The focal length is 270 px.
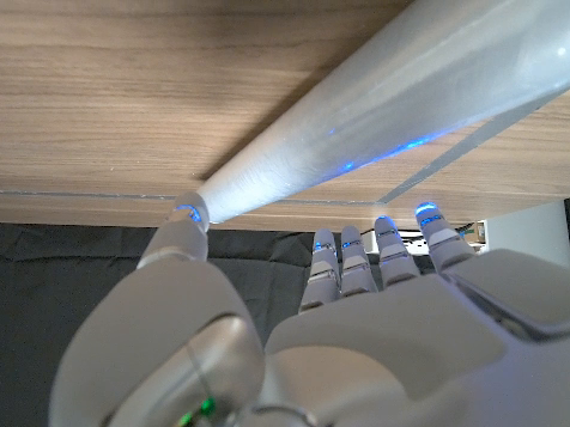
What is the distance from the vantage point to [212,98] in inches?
6.45

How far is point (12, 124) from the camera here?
0.198m

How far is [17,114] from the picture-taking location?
184 millimetres

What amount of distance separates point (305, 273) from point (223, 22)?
629mm

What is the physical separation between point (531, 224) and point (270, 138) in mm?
1931

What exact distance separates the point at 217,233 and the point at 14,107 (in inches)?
21.41

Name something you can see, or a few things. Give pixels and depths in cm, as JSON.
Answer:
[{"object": "roll", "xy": [402, 101], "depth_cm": 10.1}]

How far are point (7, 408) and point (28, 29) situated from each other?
1.000 meters

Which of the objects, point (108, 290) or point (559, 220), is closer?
point (108, 290)

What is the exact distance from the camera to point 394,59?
9.8cm

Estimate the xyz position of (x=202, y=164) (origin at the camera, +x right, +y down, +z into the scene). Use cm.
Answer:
(-8.0, -4.3, 26.0)

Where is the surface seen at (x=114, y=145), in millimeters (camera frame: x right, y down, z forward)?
(-144, -53, 227)

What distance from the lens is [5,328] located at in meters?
0.694

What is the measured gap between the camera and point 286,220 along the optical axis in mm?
518

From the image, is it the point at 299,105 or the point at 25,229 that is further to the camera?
the point at 25,229

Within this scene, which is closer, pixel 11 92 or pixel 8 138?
pixel 11 92

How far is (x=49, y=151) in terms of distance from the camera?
9.42 inches

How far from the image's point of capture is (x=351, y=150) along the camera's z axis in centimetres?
12.6
